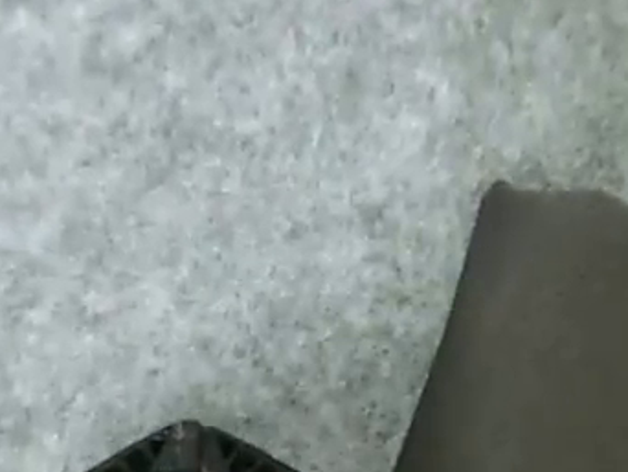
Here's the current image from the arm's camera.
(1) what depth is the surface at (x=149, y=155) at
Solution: 11.5 cm
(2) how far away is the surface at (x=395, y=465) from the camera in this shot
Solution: 12.0 cm
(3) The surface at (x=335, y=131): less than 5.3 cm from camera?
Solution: no
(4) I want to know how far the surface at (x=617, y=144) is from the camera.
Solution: 12.9 cm
